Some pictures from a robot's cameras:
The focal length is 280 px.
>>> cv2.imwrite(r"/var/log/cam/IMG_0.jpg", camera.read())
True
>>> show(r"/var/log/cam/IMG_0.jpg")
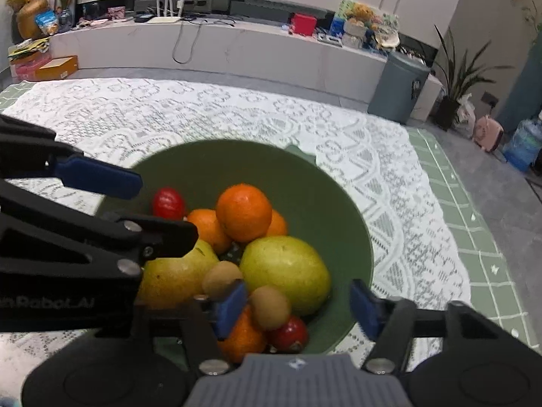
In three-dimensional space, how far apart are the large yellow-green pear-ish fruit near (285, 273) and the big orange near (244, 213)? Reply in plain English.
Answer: From the large yellow-green pear-ish fruit near (285, 273) to the big orange near (244, 213) it is 5.3 cm.
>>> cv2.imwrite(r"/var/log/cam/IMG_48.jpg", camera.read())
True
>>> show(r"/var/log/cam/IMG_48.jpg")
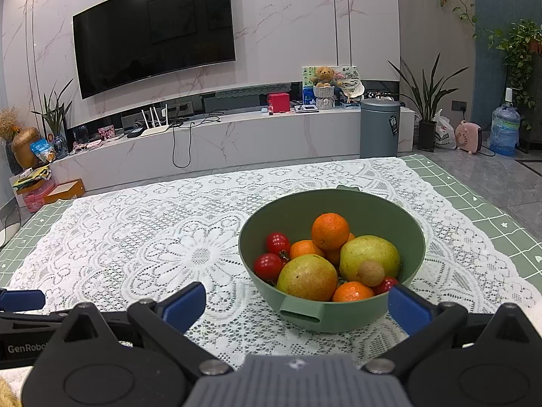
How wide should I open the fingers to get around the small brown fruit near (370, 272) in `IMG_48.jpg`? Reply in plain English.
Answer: The physical width of the small brown fruit near (370, 272) in `IMG_48.jpg` comes out to 2.9 cm.
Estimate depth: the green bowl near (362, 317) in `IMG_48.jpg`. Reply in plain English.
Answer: From the lens, the green bowl near (362, 317) in `IMG_48.jpg` is about 23.8 cm away.
